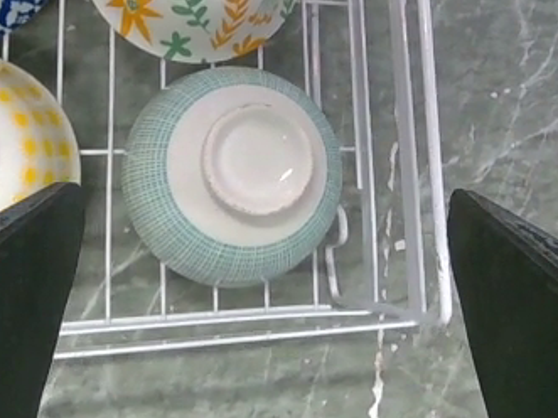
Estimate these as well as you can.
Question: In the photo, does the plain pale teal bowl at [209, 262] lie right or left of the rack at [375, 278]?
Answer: left

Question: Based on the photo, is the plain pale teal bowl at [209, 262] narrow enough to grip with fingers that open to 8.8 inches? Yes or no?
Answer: yes

